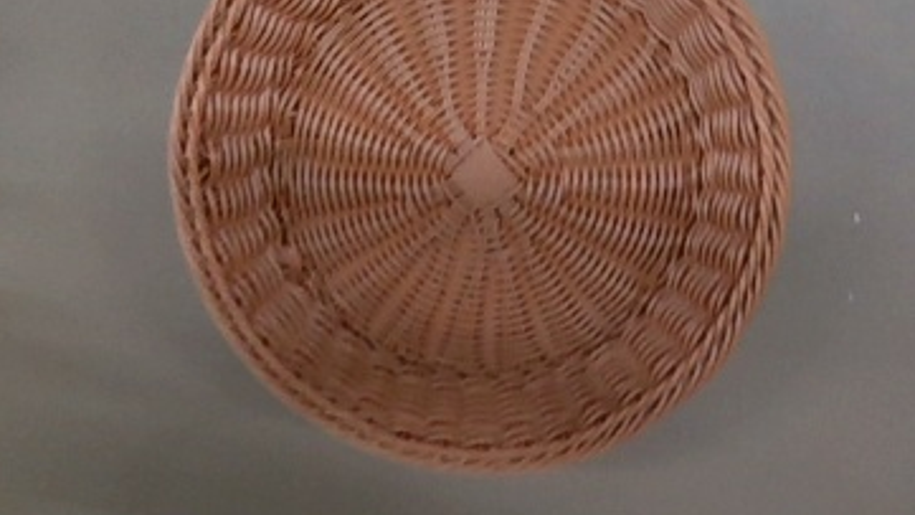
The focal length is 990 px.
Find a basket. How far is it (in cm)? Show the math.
Location: (480, 135)
Edge pixels: (171, 159), (787, 159)
Size in pixels = 787 - 171 = 616 px
Actual size ≈ 28.9 cm
Depth = focal length · actual size / size in pixels = 990 · 28.9 / 616 = 46.4 cm
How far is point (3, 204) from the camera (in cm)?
53.9
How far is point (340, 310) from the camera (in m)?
0.531
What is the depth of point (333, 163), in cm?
50.9
